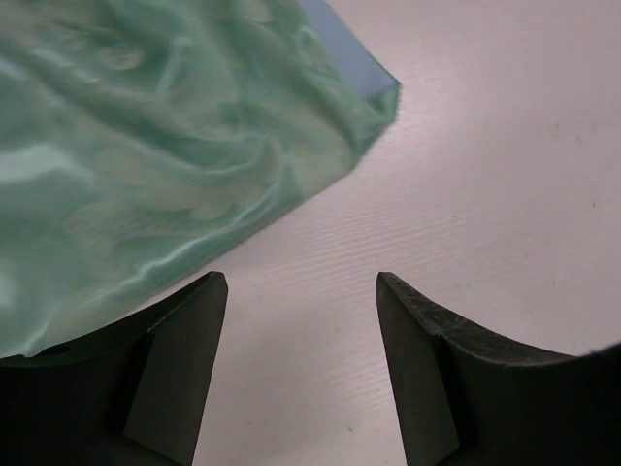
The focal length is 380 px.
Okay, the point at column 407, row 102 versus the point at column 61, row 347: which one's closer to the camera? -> the point at column 61, row 347
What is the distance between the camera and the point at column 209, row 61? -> 22.2 cm
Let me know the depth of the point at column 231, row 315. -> 23.0 cm
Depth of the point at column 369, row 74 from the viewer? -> 23.0 cm
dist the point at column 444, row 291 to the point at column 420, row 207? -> 5.6 cm
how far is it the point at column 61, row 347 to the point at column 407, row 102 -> 21.9 cm
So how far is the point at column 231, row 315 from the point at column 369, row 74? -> 16.9 cm
